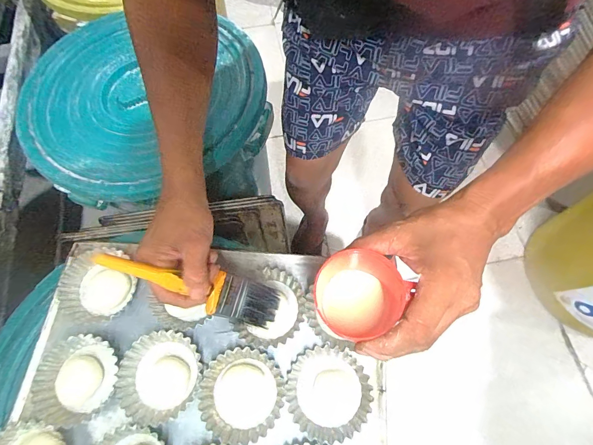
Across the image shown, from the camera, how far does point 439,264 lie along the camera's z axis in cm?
24.1

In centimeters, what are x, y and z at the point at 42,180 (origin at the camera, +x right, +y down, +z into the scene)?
(-50.1, -8.3, 64.0)

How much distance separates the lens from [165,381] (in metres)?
0.404

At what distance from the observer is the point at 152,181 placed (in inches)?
20.42

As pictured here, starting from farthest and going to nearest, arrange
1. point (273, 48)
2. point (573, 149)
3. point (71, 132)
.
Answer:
1. point (273, 48)
2. point (71, 132)
3. point (573, 149)

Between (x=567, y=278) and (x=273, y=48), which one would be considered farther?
(x=273, y=48)

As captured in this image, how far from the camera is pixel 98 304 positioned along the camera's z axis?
0.430 metres

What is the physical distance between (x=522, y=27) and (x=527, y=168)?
21.4 cm

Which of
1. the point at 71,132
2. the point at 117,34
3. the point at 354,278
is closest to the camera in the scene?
the point at 354,278

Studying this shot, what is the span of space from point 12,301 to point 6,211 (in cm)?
15.8

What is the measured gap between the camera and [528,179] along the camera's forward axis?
0.826ft

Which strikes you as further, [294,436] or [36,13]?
[36,13]

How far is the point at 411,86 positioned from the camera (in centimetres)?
45.0

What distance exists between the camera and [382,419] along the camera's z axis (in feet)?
1.243

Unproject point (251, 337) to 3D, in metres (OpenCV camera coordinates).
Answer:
(-0.058, 0.148, 0.415)

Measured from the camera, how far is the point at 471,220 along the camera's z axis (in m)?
0.259

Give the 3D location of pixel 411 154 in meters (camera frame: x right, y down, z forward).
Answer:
(0.186, -0.110, 0.525)

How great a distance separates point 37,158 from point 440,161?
64.4 cm

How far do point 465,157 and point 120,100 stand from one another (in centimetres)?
60.1

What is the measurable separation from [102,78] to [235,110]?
27.3cm

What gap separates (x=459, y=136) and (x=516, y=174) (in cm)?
23.0

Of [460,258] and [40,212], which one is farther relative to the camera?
[40,212]

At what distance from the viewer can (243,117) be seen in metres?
0.563
